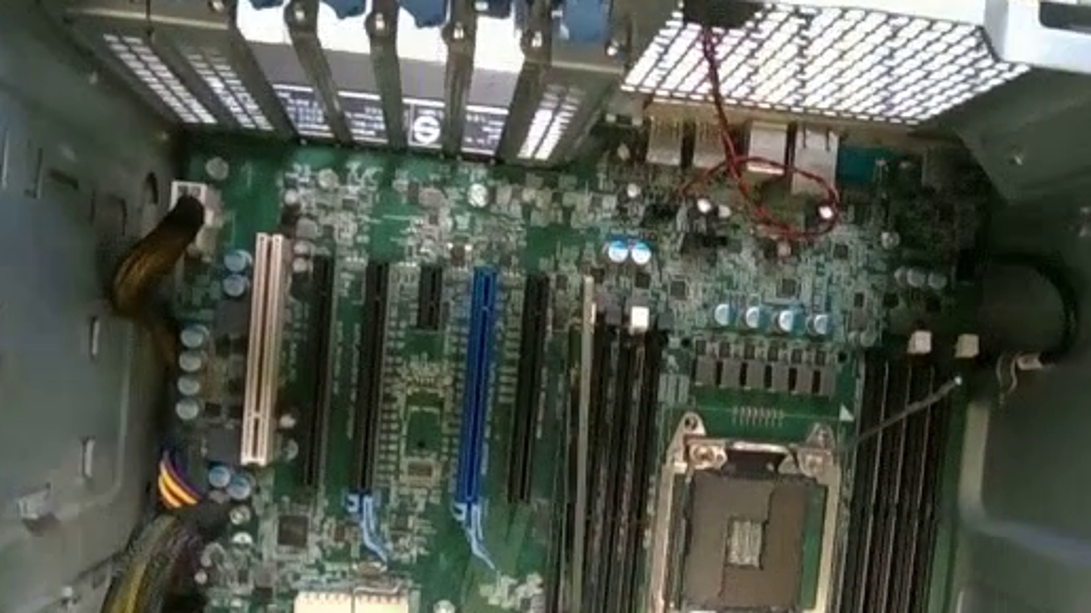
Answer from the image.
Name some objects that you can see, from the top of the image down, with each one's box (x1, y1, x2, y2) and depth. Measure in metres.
1. red wire: [679, 25, 839, 239], 0.298 m
2. black cable bundle: [108, 197, 205, 366], 0.256 m
3. black cable bundle: [987, 252, 1080, 368], 0.309 m

